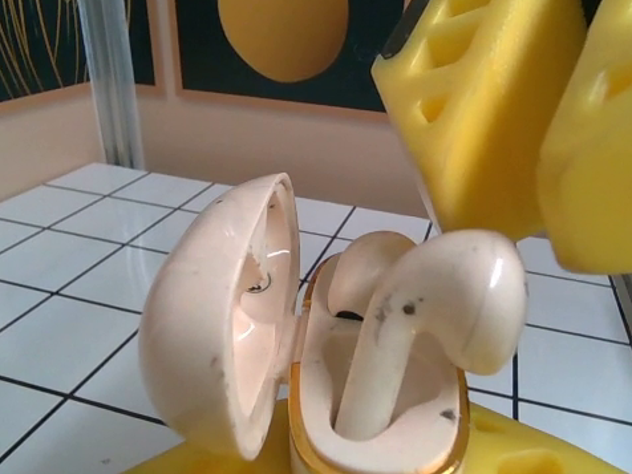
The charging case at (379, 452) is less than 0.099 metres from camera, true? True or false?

true

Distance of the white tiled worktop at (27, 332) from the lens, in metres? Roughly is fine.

about 0.43 metres

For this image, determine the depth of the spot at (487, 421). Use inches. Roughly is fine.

about 3 inches

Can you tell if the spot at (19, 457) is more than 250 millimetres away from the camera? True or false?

true

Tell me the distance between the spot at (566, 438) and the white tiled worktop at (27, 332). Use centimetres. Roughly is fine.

about 41 centimetres

